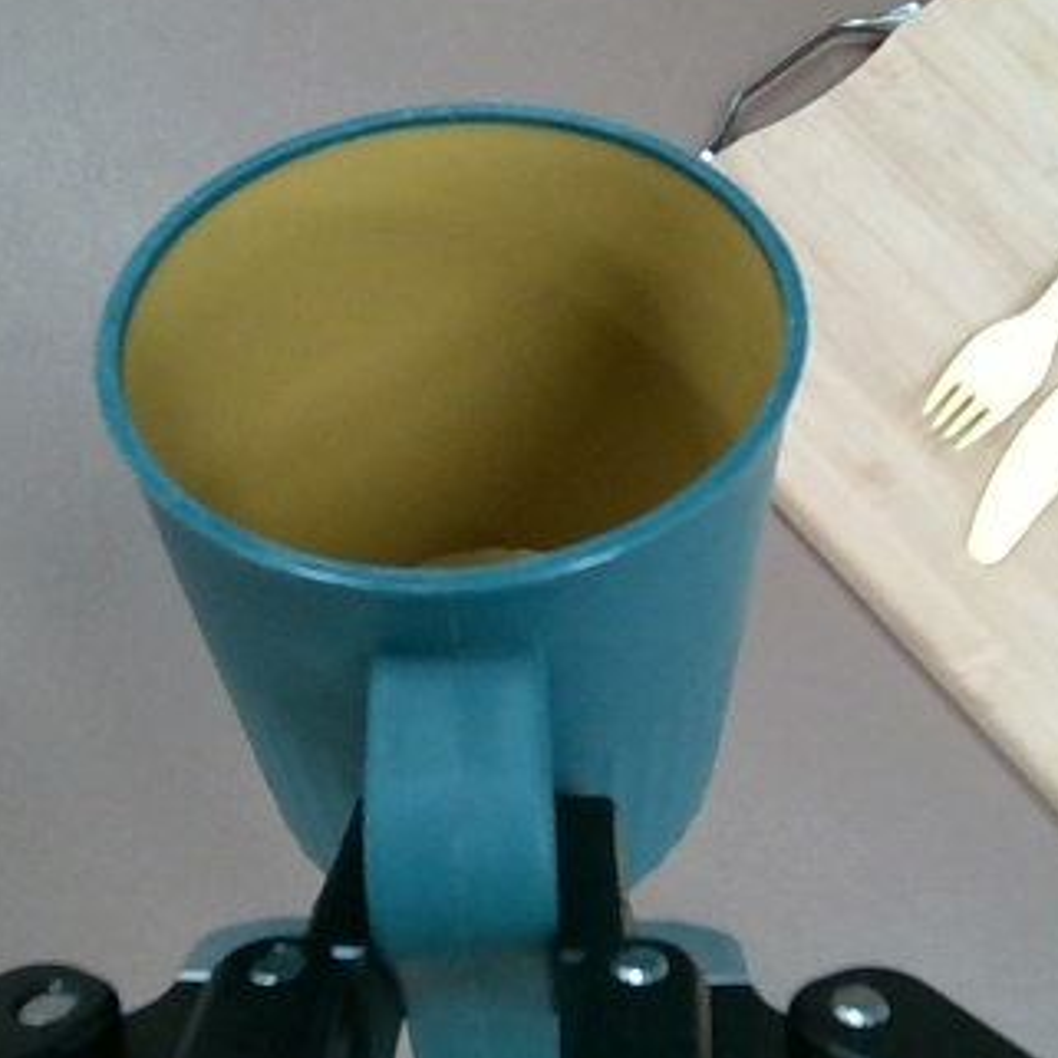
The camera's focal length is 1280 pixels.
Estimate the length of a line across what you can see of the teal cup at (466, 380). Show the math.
True span ~ 11.5 cm
Edges: (352, 123), (673, 846)
Apparent span = sqrt((673 - 352)**2 + (846 - 123)**2) = 791 px
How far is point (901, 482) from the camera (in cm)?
41.1
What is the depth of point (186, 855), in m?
0.38
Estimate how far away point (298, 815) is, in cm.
17.9
